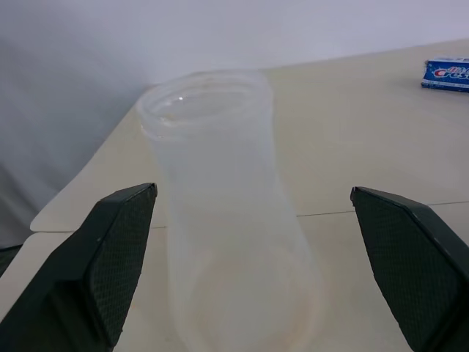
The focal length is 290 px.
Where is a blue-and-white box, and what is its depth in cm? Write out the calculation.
Position in the image: (447, 73)
Endpoints: (445, 89), (446, 57)
Size in the image = sqrt((446 - 445)^2 + (89 - 57)^2) = 32 px
Physical size: about 3.8 cm
Distance from the camera = focal length * physical size / size in the image = 290 * 3.8 / 32 = 34.4 cm
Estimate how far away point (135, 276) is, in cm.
8.0
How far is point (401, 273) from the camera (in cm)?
7.2
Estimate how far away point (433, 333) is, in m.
0.061
